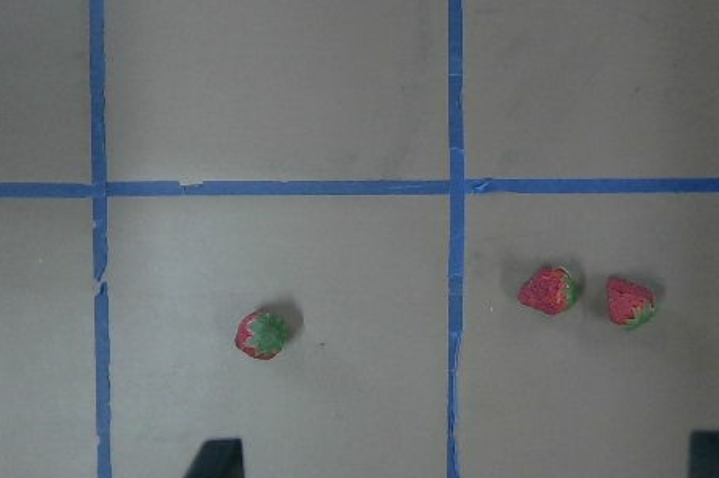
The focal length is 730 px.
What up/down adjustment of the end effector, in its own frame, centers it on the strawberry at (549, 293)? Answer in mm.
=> 43 millimetres down.
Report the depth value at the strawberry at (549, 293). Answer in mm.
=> 479 millimetres.
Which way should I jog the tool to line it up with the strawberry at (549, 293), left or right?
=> Right.
